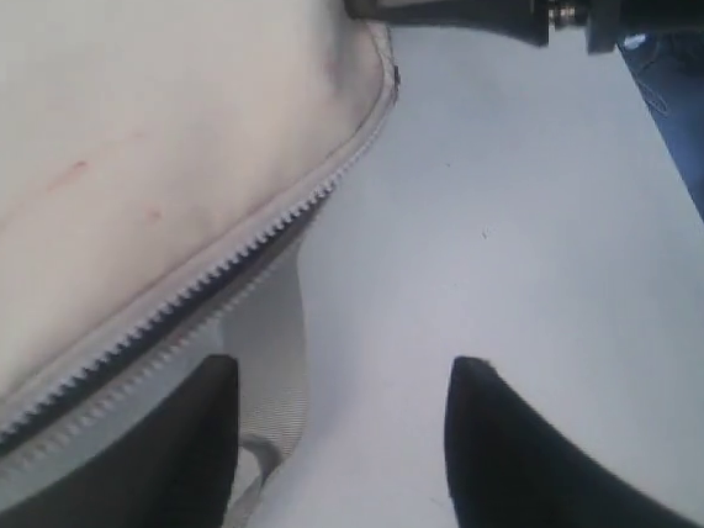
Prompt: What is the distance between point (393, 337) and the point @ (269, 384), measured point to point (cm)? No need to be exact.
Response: That's roughly 9 centimeters.

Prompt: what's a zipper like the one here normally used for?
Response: it's used to open and close things like bags, pouches or clothes.

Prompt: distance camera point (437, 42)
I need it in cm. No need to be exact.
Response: It's 46 centimeters away.

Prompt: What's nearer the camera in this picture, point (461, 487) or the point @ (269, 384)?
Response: Point (461, 487) is nearer the lens.

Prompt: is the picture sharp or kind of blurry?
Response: kind of blurry

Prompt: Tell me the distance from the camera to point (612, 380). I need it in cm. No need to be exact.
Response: 46 centimeters.

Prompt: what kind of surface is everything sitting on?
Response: a plain, pale, flat surface

